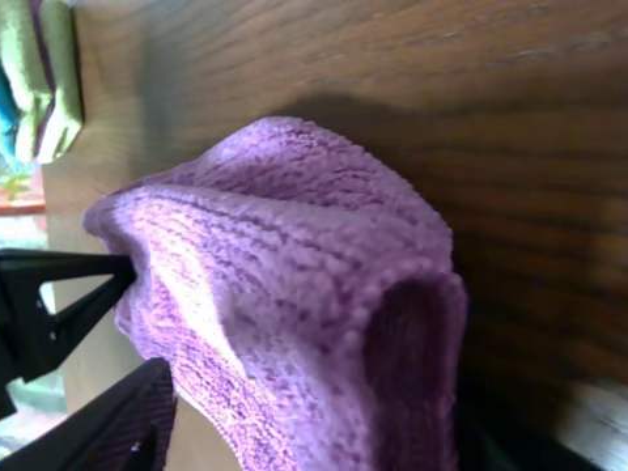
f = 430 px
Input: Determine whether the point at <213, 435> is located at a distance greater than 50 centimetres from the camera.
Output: No
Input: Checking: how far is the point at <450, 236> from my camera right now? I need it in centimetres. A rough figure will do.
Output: 9 centimetres
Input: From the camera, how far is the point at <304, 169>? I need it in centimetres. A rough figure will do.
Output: 11 centimetres
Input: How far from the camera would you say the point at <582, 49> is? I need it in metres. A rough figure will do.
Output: 0.07 metres
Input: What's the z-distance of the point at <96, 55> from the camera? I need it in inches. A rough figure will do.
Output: 13 inches
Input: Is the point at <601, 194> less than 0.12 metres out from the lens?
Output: Yes
